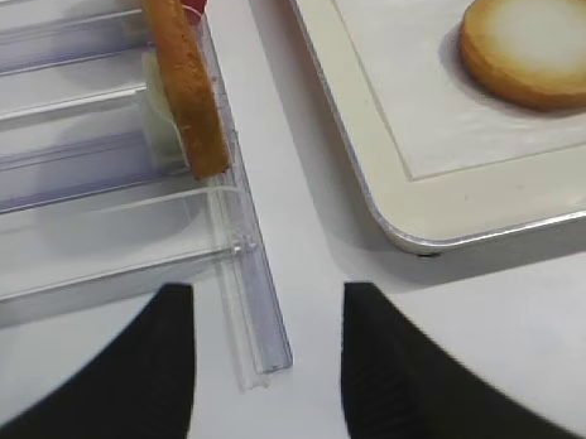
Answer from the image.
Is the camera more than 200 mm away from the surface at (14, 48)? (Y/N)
Y.
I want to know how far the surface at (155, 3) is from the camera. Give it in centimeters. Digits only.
28.7
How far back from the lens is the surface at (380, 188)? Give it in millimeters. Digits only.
347
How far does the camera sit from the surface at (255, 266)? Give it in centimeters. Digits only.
33.8
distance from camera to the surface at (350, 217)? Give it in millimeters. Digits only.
357
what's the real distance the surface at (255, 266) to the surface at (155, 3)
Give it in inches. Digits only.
5.7
